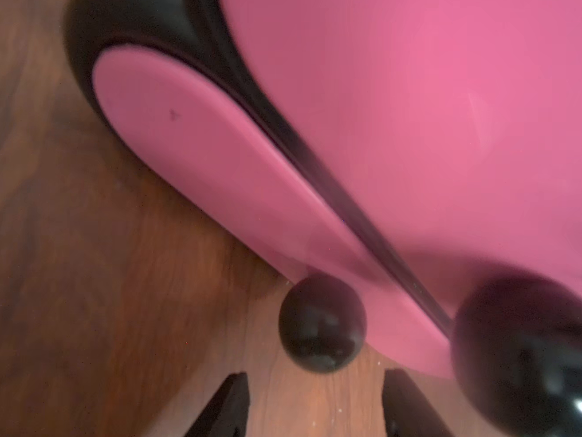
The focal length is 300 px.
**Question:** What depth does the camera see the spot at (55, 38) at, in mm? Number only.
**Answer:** 89

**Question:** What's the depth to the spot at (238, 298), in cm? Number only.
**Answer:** 11.9

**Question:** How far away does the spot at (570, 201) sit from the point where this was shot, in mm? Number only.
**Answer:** 43

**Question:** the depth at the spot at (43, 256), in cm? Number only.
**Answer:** 8.6

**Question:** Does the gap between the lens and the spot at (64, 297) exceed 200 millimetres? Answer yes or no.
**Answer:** No

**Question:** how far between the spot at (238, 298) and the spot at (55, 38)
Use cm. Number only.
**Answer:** 9.4

